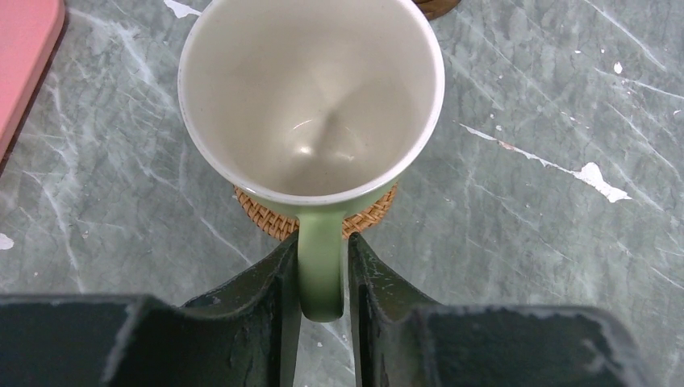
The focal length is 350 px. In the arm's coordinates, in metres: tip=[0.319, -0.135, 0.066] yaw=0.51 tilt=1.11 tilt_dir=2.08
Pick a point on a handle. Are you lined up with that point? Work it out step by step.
Handle: pixel (319, 247)
Spot straight below the gripper: (326, 236)
Error right in the picture ≈ -0.002 m
Error up in the picture ≈ -0.007 m
Picture right, in the arm's axes = (cos(yaw), sin(yaw)) = (cos(0.51), sin(0.51)) = (0.873, 0.488)
Picture up, in the arm's axes = (-sin(yaw), cos(yaw)) = (-0.488, 0.873)
Move = error right · picture right + error up · picture up = -0.002 · (0.873, 0.488) + (-0.007) · (-0.488, 0.873) = (0.002, -0.007) m
Goal = tip + move = (0.319, -0.135) + (0.002, -0.007) = (0.321, -0.142) m
Distance to move = √(0.002² + (-0.007)²) = 0.007 m
Lined up (within 0.02 m)? 0.007 < 0.02, so yes
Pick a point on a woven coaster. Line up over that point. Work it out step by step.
Woven coaster: pixel (278, 226)
Spot straight below the gripper: (326, 236)
Error right in the picture ≈ -0.030 m
Error up in the picture ≈ 0.011 m
Picture right, in the arm's axes = (cos(yaw), sin(yaw)) = (cos(0.51), sin(0.51)) = (0.873, 0.488)
Picture up, in the arm's axes = (-sin(yaw), cos(yaw)) = (-0.488, 0.873)
Move = error right · picture right + error up · picture up = -0.030 · (0.873, 0.488) + 0.011 · (-0.488, 0.873) = (-0.032, -0.005) m
Goal = tip + move = (0.319, -0.135) + (-0.032, -0.005) = (0.287, -0.140) m
Distance to move = √((-0.032)² + (-0.005)²) = 0.032 m
Lined up already (within 0.02 m)? 0.032 ≥ 0.02, so no
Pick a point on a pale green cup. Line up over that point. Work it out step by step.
Pale green cup: pixel (312, 74)
Spot straight below the gripper: (326, 236)
Error right in the picture ≈ -0.007 m
Error up in the picture ≈ 0.071 m
Picture right, in the arm's axes = (cos(yaw), sin(yaw)) = (cos(0.51), sin(0.51)) = (0.873, 0.488)
Picture up, in the arm's axes = (-sin(yaw), cos(yaw)) = (-0.488, 0.873)
Move = error right · picture right + error up · picture up = -0.007 · (0.873, 0.488) + 0.071 · (-0.488, 0.873) = (-0.041, 0.059) m
Goal = tip + move = (0.319, -0.135) + (-0.041, 0.059) = (0.278, -0.076) m
Distance to move = √((-0.041)² + 0.059²) = 0.072 m
Lined up already (within 0.02 m)? 0.072 ≥ 0.02, so no
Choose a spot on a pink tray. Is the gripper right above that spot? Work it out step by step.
Pink tray: pixel (31, 18)
Spot straight below the gripper: (326, 236)
Error right in the picture ≈ -0.192 m
Error up in the picture ≈ 0.141 m
Picture right, in the arm's axes = (cos(yaw), sin(yaw)) = (cos(0.51), sin(0.51)) = (0.873, 0.488)
Picture up, in the arm's axes = (-sin(yaw), cos(yaw)) = (-0.488, 0.873)
Move = error right · picture right + error up · picture up = -0.192 · (0.873, 0.488) + 0.141 · (-0.488, 0.873) = (-0.236, 0.029) m
Goal = tip + move = (0.319, -0.135) + (-0.236, 0.029) = (0.083, -0.106) m
Distance to move = √((-0.236)² + 0.029²) = 0.238 m
Lined up (within 0.02 m)? 0.238 ≥ 0.02, so no
